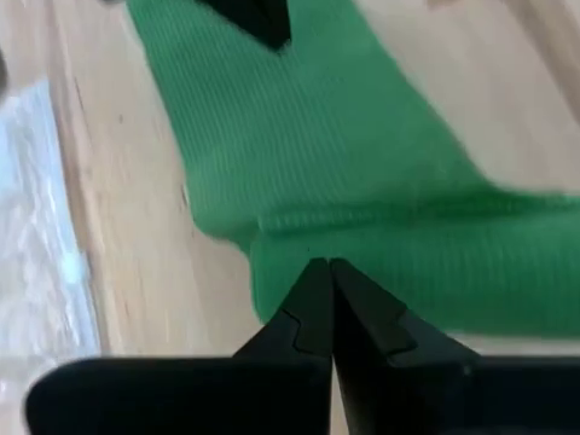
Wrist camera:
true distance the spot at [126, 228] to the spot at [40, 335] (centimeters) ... 8
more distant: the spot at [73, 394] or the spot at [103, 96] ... spot at [103, 96]
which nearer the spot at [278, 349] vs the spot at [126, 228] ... spot at [278, 349]
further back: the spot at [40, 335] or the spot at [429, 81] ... spot at [40, 335]
